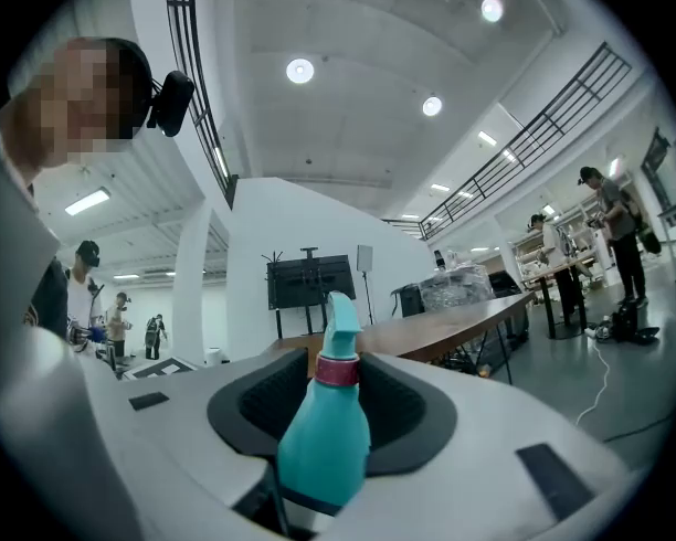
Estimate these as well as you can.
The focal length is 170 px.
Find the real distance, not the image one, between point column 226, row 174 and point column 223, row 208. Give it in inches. 39.5 inches
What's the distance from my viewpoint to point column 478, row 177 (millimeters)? 3528 millimeters
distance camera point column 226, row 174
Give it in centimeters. 255.6 centimeters
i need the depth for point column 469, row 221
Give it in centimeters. 320.8 centimeters
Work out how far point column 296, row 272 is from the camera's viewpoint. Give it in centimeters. 213.5 centimeters
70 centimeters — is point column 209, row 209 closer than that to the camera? no
